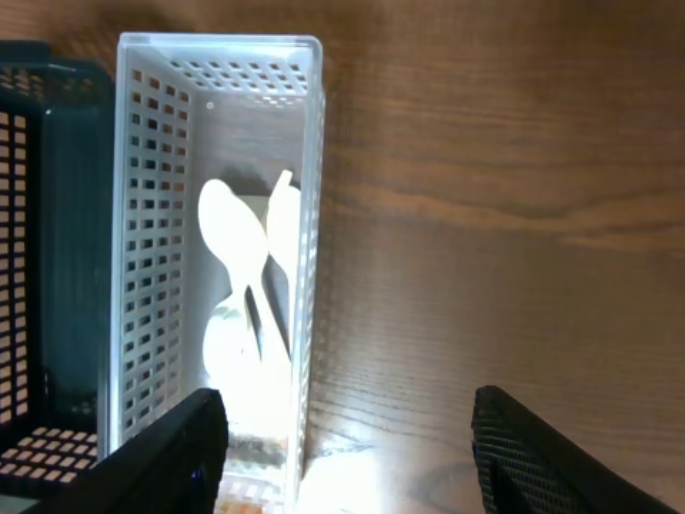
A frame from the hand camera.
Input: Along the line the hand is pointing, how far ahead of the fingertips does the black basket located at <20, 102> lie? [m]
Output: approx. 0.287 metres
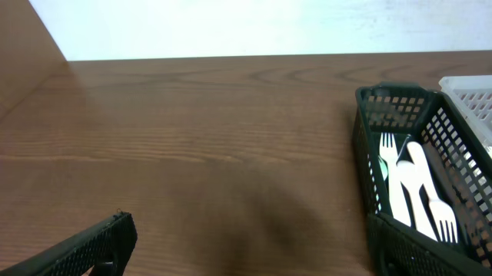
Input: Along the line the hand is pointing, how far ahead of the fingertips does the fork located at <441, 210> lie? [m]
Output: approx. 0.174 metres
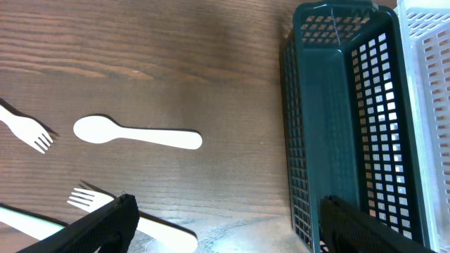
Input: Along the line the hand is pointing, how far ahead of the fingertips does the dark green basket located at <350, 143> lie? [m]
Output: approx. 0.214 metres
